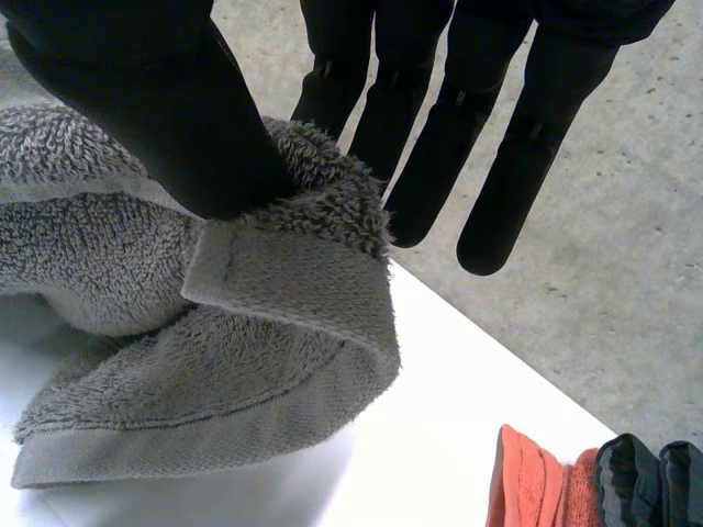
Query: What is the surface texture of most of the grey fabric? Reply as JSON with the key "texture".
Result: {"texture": "fluffy, looped terry pile"}
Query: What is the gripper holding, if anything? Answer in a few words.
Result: A grey towel
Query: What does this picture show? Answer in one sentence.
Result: A black robotic hand pinches a grey towel over a white surface, with folded orange and dark fabric items in the lower right corner and a grey concrete-like floor beyond.
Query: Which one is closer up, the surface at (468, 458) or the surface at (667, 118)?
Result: surface at (468, 458)
